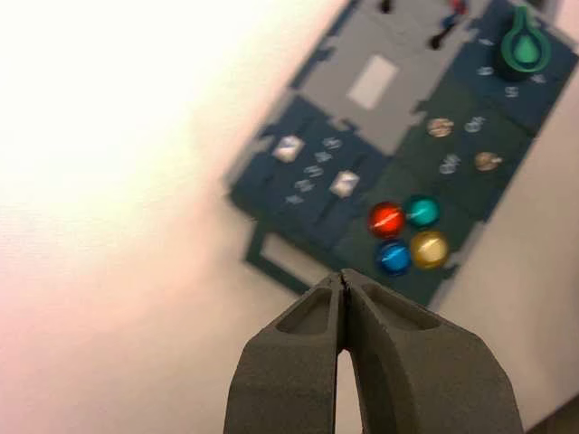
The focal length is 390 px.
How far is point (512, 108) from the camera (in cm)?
36.4
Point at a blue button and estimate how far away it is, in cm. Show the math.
Pixel: (393, 258)
Endpoints: (394, 241), (394, 274)
Size in pixels = 274 - 241 = 33 px
True size ≈ 2.7 cm
Distance from the camera = focal length × true size / size in pixels = 390 × 2.7 / 33 = 31.9 cm
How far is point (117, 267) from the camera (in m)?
0.388
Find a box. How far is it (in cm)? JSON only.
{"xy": [383, 83], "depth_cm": 34.8}
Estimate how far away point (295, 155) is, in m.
0.332
